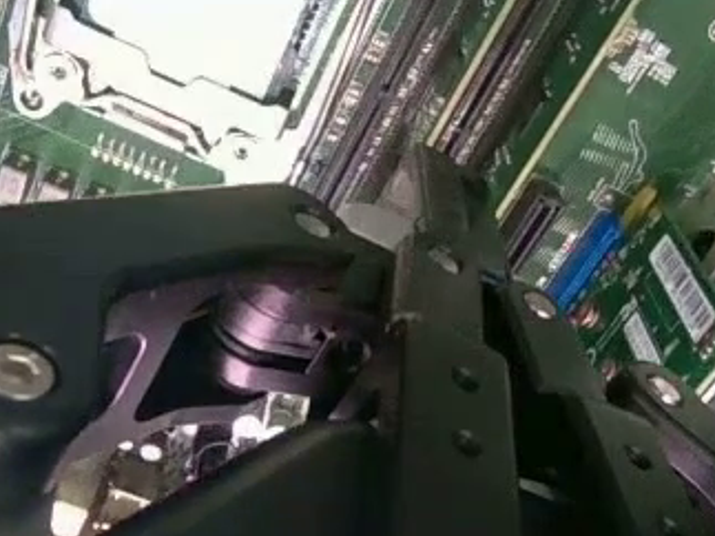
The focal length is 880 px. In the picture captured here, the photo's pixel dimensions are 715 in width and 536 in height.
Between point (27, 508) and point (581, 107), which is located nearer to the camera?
point (27, 508)

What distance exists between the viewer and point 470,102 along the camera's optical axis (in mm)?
208

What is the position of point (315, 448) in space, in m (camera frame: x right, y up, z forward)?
(-0.004, -0.018, 0.086)

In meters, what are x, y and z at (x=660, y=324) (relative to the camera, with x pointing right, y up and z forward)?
(0.064, -0.012, 0.183)

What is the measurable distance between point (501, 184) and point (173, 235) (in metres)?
0.109

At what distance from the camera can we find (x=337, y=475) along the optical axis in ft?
0.274

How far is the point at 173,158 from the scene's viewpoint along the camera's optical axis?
8.72 inches

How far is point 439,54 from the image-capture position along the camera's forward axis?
0.203 m

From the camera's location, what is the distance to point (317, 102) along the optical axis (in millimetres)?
209

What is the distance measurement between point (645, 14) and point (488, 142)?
0.046 meters

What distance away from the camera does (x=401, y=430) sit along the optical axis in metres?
0.084

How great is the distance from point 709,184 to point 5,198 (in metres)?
0.173

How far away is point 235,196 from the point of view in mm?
116

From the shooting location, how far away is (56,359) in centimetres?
7.6

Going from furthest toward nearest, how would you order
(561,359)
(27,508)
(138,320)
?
(561,359), (138,320), (27,508)

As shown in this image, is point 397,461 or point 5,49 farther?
point 5,49

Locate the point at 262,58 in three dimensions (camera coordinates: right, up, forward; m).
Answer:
(-0.022, 0.048, 0.201)

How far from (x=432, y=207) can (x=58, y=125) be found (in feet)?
0.379

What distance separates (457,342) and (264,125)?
120 mm

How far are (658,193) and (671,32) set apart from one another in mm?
40

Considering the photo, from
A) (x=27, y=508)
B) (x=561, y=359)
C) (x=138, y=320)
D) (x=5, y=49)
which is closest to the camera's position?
(x=27, y=508)

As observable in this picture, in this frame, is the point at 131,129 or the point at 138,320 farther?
the point at 131,129

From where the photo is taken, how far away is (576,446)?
9.9cm
